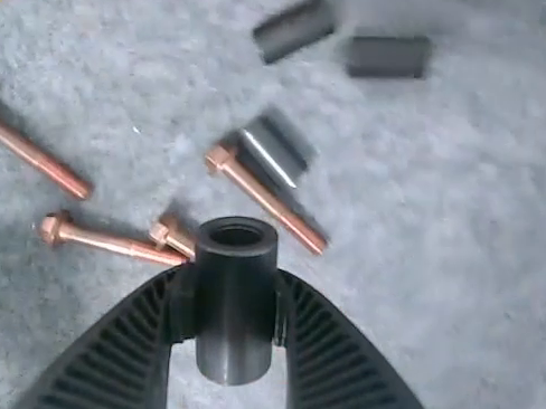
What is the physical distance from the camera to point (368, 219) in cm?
25.1

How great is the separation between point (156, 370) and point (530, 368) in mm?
236

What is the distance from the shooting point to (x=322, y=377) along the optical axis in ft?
0.299

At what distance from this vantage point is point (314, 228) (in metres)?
0.254

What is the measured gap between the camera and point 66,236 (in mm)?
250

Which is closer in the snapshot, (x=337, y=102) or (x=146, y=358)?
(x=146, y=358)

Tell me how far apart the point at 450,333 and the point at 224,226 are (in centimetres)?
18.6

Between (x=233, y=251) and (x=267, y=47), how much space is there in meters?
0.138

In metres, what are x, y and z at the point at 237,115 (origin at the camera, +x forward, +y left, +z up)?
(0.243, 0.017, 0.043)

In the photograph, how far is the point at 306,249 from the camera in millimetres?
257

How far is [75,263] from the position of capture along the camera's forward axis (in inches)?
10.55

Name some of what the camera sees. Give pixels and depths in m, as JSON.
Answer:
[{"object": "black sleeve", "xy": [234, 288], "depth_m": 0.108}, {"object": "loose sleeve", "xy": [276, 149], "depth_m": 0.230}]

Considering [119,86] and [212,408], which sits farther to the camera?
[212,408]

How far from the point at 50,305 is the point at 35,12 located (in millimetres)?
152

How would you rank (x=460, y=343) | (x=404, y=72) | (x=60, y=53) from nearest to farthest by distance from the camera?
(x=404, y=72) → (x=60, y=53) → (x=460, y=343)

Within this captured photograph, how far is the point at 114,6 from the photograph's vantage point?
0.236m

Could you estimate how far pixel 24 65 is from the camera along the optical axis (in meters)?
0.245

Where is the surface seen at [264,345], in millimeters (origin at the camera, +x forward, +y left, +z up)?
(116, 2, -33)
